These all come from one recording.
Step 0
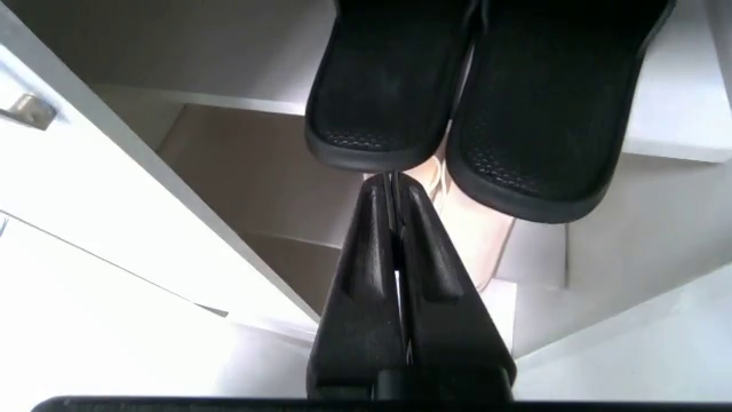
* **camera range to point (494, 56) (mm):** 220
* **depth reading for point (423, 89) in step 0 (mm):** 220
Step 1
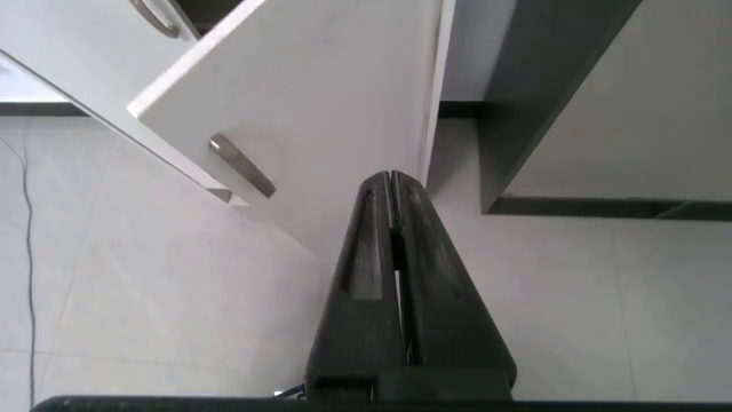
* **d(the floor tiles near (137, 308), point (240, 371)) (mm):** 369
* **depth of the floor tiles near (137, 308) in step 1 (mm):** 1092
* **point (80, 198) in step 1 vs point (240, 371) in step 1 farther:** point (80, 198) in step 1
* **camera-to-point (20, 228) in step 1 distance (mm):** 1217
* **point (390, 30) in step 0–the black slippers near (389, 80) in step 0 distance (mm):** 40
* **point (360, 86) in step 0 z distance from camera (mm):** 227
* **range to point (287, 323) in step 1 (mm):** 1017
